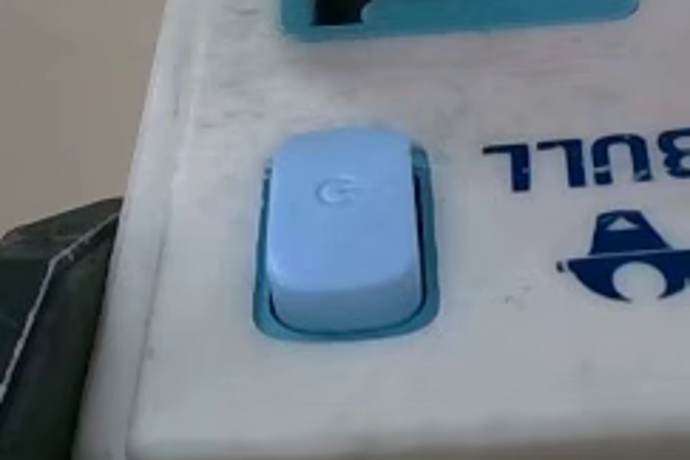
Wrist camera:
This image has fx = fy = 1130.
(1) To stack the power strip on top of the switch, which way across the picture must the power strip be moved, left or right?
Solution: left
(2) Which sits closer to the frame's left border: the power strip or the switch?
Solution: the switch
